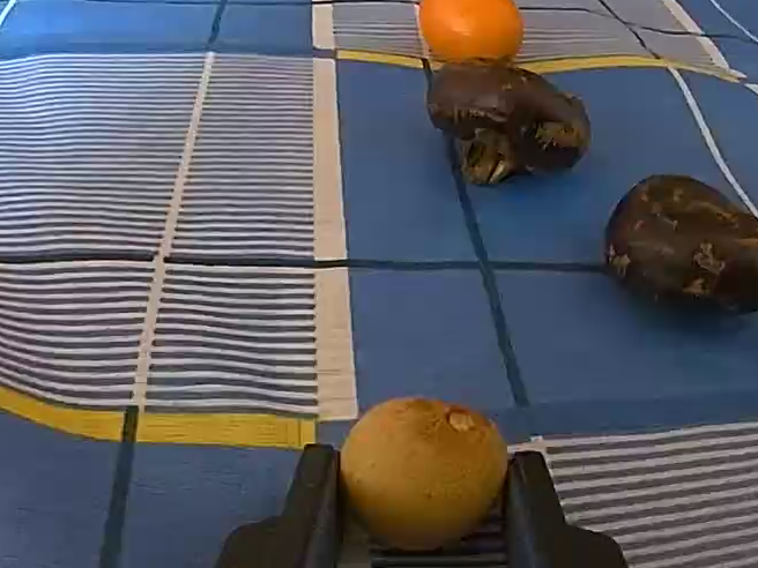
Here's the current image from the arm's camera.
From the camera's view, to reach the blue plaid cloth at (56, 176), which way must the brown fruit at (422, 470) travel horizontally?
Answer: left
From the camera's viewpoint, does the blue plaid cloth at (56, 176) sit closer or farther than the brown fruit at (422, 470)?
Answer: farther
Vertically in the frame, which direction is the blue plaid cloth at (56, 176) from the brown fruit at (422, 470): down or up?
Answer: up
